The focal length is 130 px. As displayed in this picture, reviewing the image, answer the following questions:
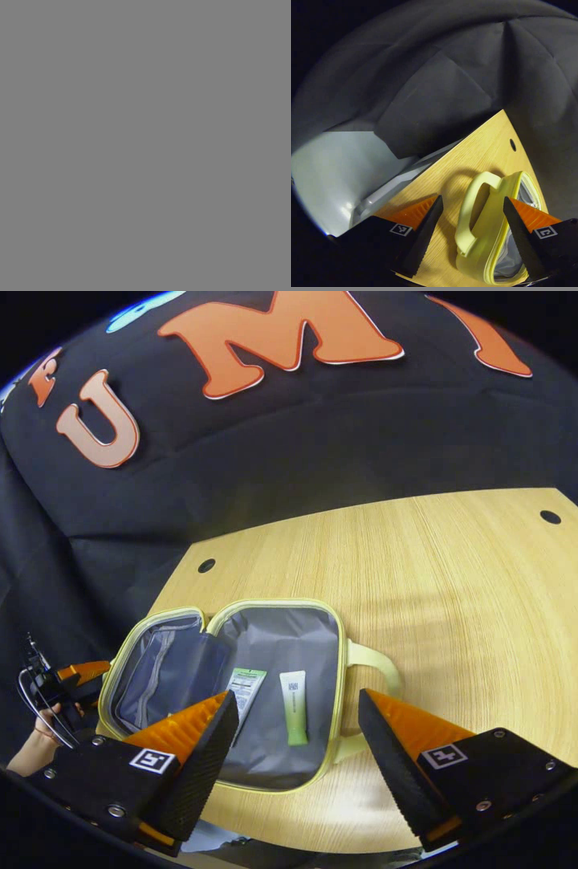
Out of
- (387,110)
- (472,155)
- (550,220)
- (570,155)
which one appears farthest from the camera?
(387,110)

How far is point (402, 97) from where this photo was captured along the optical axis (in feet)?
1.940

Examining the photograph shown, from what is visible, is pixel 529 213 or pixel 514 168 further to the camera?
pixel 514 168

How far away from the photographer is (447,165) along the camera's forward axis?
0.647 ft

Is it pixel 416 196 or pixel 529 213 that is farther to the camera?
pixel 416 196

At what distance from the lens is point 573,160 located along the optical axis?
321 mm

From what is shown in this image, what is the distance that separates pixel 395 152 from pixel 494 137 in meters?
0.700

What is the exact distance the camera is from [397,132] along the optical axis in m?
0.748

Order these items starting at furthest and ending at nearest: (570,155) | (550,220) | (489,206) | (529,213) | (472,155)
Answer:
(570,155)
(472,155)
(489,206)
(529,213)
(550,220)

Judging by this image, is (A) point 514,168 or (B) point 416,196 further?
(A) point 514,168

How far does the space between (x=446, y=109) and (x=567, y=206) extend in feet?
3.577

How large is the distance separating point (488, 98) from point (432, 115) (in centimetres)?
29.6

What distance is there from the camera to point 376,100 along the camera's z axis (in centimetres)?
57.7

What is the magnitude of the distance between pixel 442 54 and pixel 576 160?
0.827 metres

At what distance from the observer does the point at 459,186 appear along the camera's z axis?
0.630 ft

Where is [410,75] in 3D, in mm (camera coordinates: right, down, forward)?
(-133, -339, 503)

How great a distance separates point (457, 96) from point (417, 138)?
0.366m

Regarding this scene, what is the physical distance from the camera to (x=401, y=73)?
0.476 metres

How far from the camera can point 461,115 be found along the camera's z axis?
0.614 m

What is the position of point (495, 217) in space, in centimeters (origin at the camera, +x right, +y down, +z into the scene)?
(7.5, 11.8, 13.5)

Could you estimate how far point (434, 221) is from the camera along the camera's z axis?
10.9 cm

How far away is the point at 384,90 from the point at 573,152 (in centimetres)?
95.4

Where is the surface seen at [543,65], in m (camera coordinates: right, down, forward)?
(0.378, -0.364, 0.267)
